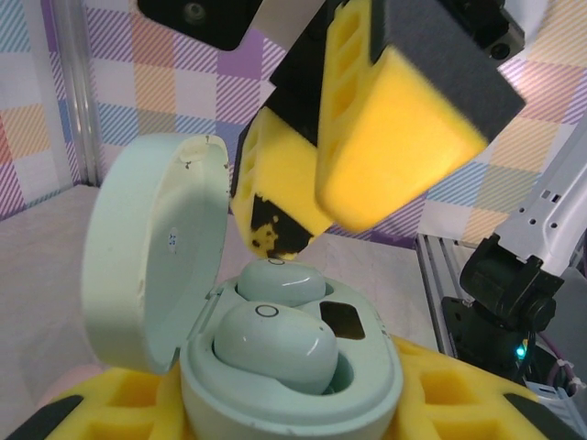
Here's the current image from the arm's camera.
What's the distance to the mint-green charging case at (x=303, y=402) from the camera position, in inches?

That's 1.9 inches.

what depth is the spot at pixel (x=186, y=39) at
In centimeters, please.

The camera is 67.5 centimeters from the spot at pixel (x=186, y=39).

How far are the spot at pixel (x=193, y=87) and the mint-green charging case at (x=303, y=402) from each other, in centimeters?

roughly 74.7 centimeters

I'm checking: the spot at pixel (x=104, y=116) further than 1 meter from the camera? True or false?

false

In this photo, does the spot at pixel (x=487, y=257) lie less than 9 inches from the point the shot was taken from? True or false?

false

